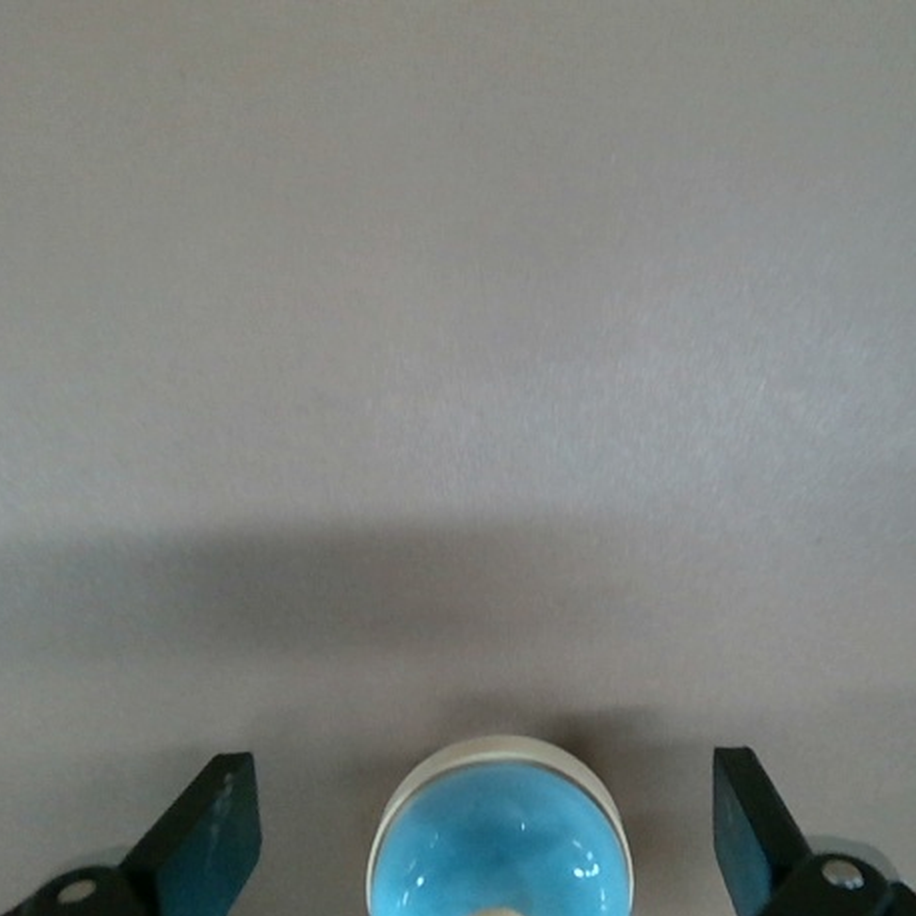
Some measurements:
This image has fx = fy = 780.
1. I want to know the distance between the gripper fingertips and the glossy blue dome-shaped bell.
18 mm
